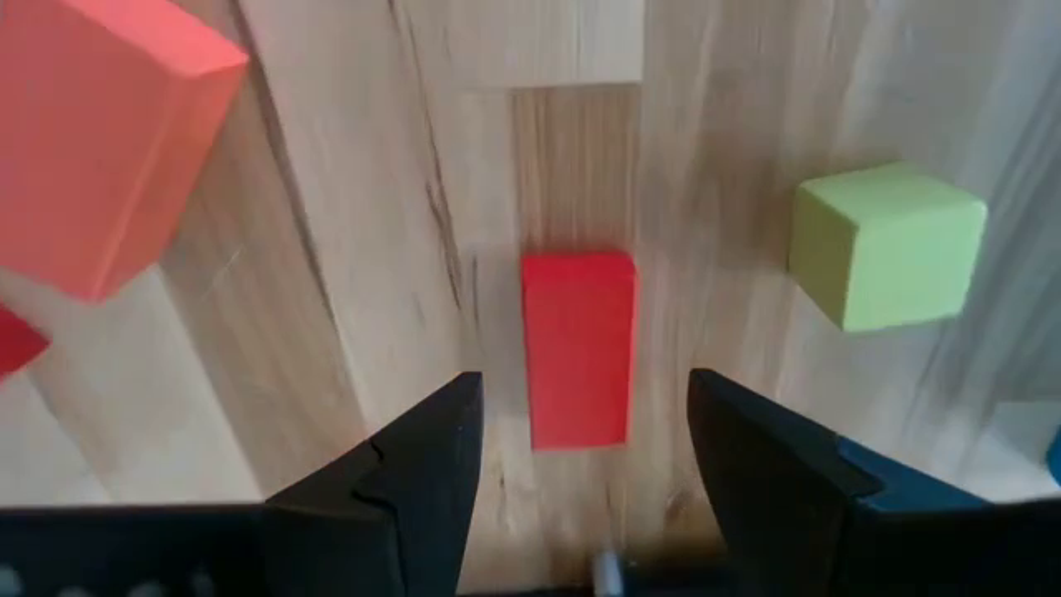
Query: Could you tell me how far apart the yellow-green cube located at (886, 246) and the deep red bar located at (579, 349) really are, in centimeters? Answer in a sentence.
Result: The estimated distance from the deep red bar located at (579, 349) to the yellow-green cube located at (886, 246) is 7.9cm.
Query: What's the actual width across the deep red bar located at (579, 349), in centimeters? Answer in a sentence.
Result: The physical width of the deep red bar located at (579, 349) comes out to 3.1cm.
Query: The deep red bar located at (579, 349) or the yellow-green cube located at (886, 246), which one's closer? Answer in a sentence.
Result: Between the yellow-green cube located at (886, 246) and the deep red bar located at (579, 349), the lens is nearest to the yellow-green cube.
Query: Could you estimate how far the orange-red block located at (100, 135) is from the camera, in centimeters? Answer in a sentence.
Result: The distance from the camera to the orange-red block located at (100, 135) is 10.1cm.
